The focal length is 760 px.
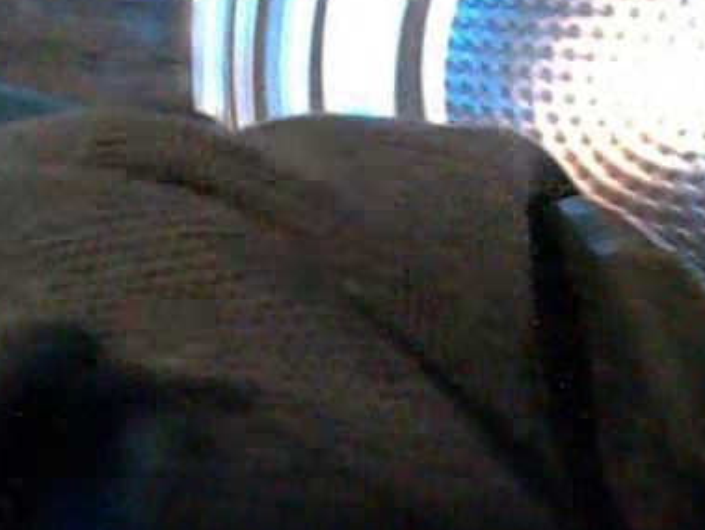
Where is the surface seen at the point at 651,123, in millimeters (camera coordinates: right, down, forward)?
(170, -81, 431)

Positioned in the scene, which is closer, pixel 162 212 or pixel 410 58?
pixel 162 212

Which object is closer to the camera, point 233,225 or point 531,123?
point 233,225

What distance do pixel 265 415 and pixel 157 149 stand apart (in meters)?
0.026

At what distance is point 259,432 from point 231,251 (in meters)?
0.016

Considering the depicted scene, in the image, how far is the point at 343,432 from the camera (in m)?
0.065

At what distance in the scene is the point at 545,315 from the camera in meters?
0.077

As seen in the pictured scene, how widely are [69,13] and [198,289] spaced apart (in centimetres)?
39.4

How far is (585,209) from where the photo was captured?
76 millimetres

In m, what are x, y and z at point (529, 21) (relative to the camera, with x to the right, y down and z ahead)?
(0.107, -0.149, 0.459)

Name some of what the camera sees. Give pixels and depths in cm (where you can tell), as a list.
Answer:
- dark garment (207, 380)
- drum (668, 47): 42.1 cm

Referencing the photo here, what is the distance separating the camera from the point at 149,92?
1.562ft

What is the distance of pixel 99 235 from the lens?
65mm

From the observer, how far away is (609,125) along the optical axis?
443 mm

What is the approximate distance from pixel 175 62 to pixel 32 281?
0.454m

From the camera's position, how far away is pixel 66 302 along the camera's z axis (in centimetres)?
6.3

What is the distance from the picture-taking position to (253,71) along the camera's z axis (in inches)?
19.50
